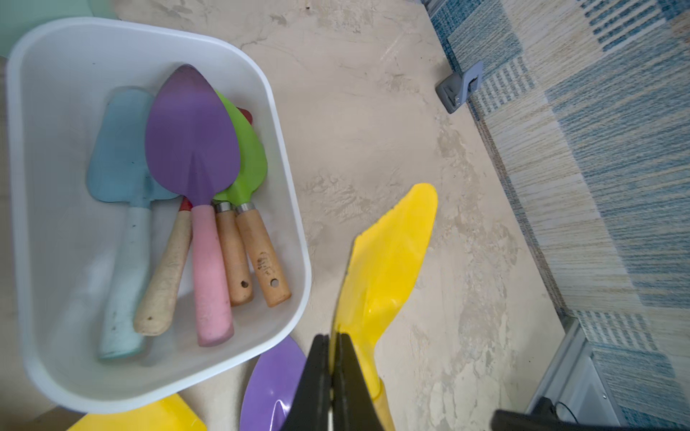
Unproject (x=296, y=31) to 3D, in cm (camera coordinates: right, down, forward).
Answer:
(-5.3, -24.0, 34.6)

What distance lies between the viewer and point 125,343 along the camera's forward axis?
0.168 meters

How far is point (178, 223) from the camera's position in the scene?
0.648ft

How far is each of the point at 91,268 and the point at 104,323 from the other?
0.136 ft

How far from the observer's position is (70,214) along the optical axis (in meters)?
0.185

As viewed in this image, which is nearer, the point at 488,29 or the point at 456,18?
the point at 488,29

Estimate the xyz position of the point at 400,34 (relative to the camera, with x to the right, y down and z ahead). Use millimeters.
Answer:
(129, -315, 463)

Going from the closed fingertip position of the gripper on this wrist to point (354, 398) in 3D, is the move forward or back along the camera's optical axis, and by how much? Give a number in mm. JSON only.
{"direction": "back", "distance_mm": 31}

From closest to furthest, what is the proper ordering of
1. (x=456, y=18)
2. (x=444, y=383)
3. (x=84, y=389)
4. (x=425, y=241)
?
(x=425, y=241)
(x=84, y=389)
(x=444, y=383)
(x=456, y=18)

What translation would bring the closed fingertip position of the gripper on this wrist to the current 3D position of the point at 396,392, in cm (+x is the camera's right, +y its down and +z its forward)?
(7.3, 14.9, 18.4)

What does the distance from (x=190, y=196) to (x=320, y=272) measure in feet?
0.484

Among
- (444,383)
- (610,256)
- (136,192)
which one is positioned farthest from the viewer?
(610,256)

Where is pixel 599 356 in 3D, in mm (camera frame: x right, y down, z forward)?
(552, 285, 498)

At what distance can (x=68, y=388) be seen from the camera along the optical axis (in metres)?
0.132

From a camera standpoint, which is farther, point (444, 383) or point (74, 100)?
point (444, 383)

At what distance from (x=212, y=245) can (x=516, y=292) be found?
0.505m

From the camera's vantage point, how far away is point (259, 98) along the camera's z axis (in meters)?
0.238

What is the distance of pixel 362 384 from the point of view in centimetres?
6.9

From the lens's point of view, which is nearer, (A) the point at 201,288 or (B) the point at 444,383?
(A) the point at 201,288

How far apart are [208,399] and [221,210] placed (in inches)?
5.87

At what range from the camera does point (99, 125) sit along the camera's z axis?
0.205 metres

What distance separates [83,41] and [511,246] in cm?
62.4

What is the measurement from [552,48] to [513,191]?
0.254m

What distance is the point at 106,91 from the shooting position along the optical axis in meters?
0.212

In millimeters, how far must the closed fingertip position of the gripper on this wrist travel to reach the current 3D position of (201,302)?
122

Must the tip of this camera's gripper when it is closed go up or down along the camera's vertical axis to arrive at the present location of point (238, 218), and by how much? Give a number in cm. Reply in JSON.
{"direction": "up", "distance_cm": 4.2}

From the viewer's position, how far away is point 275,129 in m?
0.222
